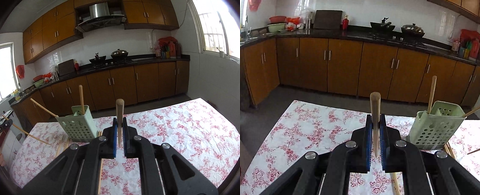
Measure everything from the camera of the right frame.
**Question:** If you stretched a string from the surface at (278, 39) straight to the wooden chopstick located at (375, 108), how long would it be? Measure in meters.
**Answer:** distance from the surface at (278, 39) to the wooden chopstick located at (375, 108) is roughly 1.750 m

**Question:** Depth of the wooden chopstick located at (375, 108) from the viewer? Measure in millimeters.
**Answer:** The camera sees the wooden chopstick located at (375, 108) at a depth of 105 mm.

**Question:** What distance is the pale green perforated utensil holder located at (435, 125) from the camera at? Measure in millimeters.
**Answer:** Along the camera's viewing axis, the pale green perforated utensil holder located at (435, 125) is 283 mm out.

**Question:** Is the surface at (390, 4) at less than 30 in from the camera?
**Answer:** no

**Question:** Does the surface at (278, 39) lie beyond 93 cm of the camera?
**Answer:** yes

